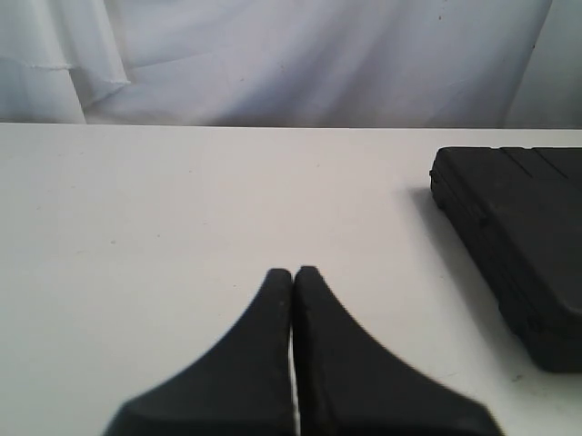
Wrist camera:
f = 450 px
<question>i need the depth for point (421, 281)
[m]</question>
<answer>0.405 meters</answer>
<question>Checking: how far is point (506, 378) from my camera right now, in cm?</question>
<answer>32.3 centimeters</answer>
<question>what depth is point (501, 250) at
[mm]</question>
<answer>373 millimeters</answer>
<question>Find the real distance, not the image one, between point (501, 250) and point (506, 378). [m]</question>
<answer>0.101 meters</answer>
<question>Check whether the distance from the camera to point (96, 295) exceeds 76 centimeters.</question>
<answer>no</answer>
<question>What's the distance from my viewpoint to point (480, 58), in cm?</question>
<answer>80.1 centimeters</answer>
